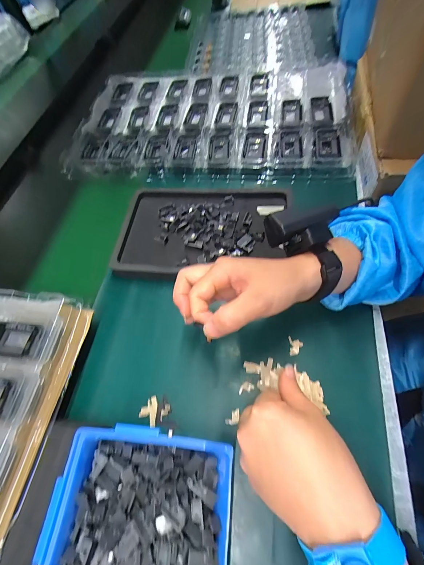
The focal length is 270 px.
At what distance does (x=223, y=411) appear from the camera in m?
0.283

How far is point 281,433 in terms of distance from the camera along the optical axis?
0.186 meters

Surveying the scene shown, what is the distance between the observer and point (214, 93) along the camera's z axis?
55.3cm

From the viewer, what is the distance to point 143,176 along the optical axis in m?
0.469

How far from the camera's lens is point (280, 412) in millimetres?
198

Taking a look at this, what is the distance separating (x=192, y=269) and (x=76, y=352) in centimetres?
16.7

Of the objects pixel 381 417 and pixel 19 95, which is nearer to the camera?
pixel 381 417

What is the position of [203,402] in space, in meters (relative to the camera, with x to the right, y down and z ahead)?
(-0.009, 0.130, 0.290)

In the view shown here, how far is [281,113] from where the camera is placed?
19.23 inches

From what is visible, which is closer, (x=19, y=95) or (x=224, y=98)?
(x=224, y=98)

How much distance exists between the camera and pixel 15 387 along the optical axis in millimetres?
262

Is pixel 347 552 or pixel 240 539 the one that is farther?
pixel 240 539

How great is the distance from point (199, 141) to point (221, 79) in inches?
7.80

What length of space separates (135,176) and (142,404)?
14.50 inches

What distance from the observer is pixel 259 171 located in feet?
1.431

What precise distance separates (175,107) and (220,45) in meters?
0.265

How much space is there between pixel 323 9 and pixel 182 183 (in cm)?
69.0

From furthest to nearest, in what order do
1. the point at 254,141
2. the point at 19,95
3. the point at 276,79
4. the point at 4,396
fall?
the point at 19,95 > the point at 276,79 > the point at 254,141 > the point at 4,396

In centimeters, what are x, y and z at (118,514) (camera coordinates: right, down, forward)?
(-7.7, 19.1, 22.1)

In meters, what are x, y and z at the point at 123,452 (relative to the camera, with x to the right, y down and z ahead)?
(-0.077, 0.149, 0.235)

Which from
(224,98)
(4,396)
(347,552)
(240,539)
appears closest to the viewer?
(347,552)

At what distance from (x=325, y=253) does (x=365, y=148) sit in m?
0.283

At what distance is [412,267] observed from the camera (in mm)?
271
